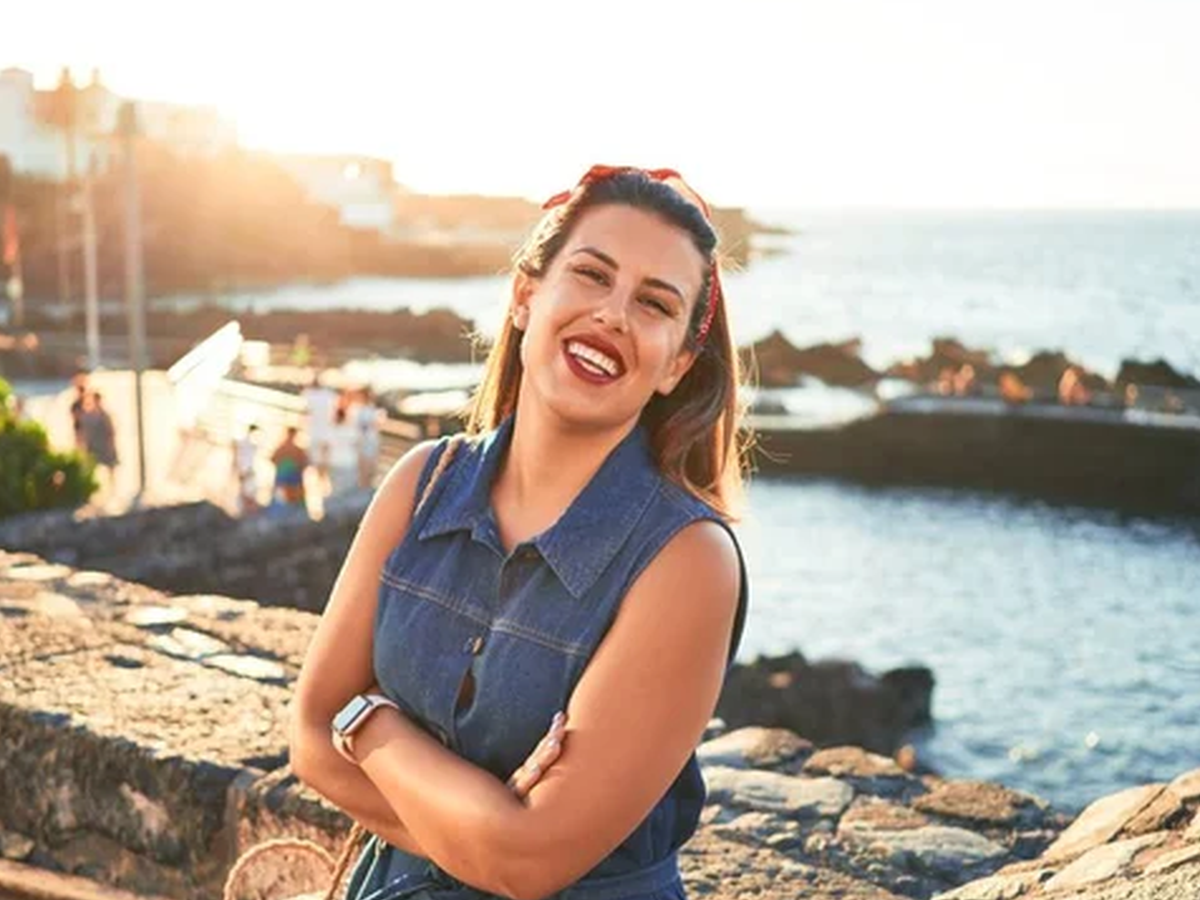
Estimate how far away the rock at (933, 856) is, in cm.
335.2
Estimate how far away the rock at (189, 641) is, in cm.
389.1
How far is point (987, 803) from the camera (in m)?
3.771
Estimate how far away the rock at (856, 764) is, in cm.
403.5
